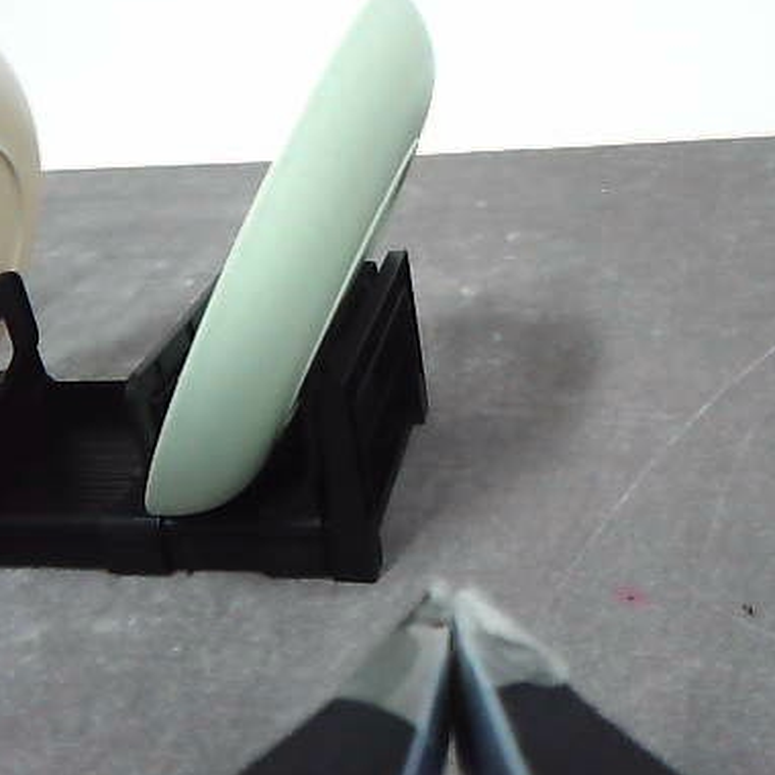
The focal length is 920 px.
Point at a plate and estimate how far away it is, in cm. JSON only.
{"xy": [323, 198], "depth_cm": 24.0}
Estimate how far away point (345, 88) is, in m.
0.245
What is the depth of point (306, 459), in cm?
31.6
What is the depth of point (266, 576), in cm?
32.9
